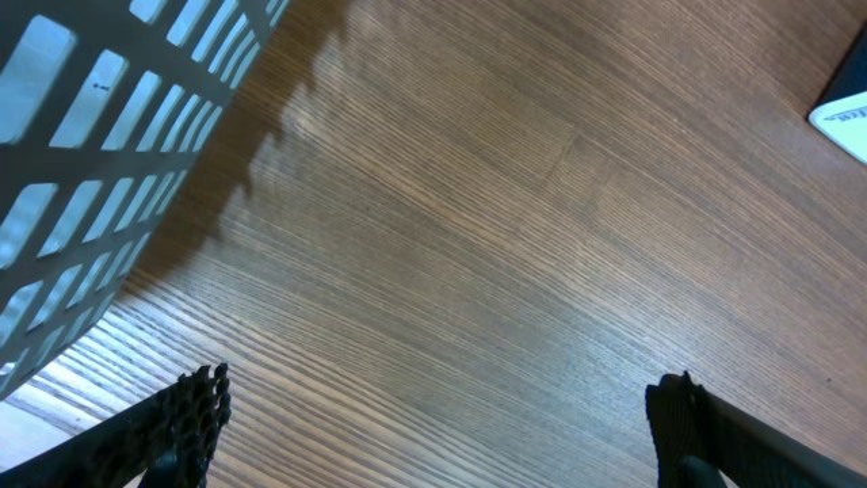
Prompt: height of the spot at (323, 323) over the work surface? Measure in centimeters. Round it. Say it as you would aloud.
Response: zero centimetres

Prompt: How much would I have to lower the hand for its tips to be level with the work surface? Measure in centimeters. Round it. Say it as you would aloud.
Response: twenty centimetres

